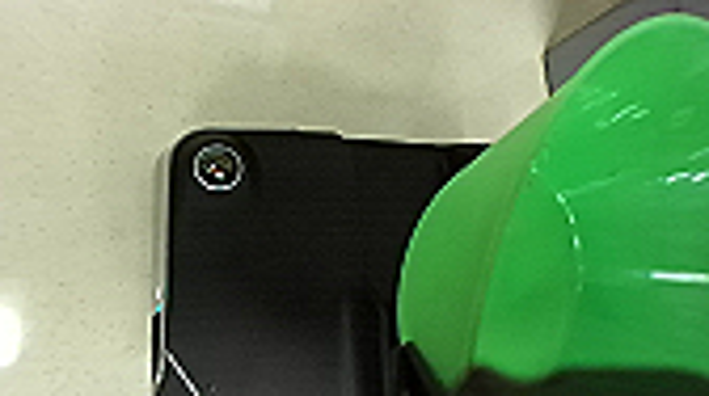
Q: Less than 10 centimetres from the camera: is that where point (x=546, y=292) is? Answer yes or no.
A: No
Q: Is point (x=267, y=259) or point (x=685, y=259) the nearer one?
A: Point (x=685, y=259)
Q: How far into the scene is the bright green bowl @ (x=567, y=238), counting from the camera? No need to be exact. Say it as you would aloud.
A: Nineteen centimetres
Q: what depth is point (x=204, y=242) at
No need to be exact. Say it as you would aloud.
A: Forty-three centimetres
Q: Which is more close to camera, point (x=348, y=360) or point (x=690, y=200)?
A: Point (x=690, y=200)
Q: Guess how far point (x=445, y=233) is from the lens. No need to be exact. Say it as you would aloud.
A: Fourteen centimetres
